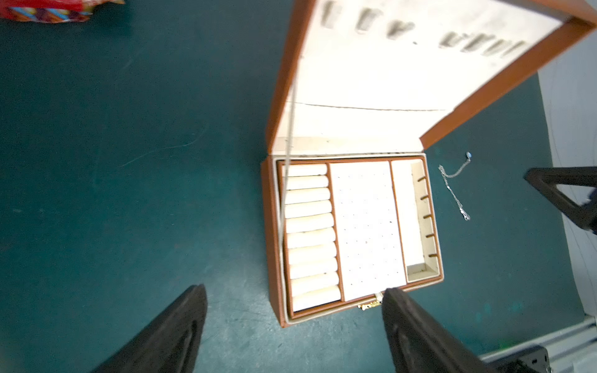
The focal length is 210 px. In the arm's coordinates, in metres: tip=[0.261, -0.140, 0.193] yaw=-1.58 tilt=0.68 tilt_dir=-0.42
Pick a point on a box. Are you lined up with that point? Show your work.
Box: pixel (392, 70)
Going straight down, the gripper lands at: (250, 243)
Error right in the picture: about 0.102 m
Error up in the picture: about 0.152 m
Picture right, in the arm's axes = (cos(yaw), sin(yaw)) = (cos(-1.58), sin(-1.58)) = (-0.009, -1.000)
Picture up, in the arm's axes = (-sin(yaw), cos(yaw)) = (1.000, -0.009)
Move = error right * picture right + error up * picture up = 0.102 * (-0.009, -1.000) + 0.152 * (1.000, -0.009) = (0.151, -0.103) m
New position = tip + move = (0.261, -0.140) + (0.151, -0.103) = (0.412, -0.243) m
Distance to move = sqrt(0.151^2 + (-0.103)^2) = 0.183 m
Lined up (within 0.02 m)? 0.183 >= 0.02, so no
